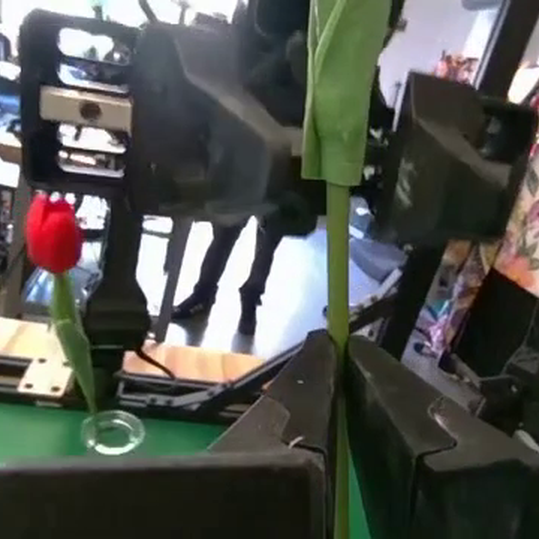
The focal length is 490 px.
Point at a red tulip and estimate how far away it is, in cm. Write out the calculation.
Location: (53, 231)
Edges: (26, 233), (81, 233)
Apparent size = 81 - 26 = 55 px
True size: about 3.0 cm
Depth = focal length * true size / apparent size = 490 * 3.0 / 55 = 26.7 cm
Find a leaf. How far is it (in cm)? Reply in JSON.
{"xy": [75, 346], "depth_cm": 32.6}
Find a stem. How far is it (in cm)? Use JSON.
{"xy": [339, 193], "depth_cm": 10.4}
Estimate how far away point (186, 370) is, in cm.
71.6
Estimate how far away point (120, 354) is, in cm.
59.3
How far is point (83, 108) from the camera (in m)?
0.174
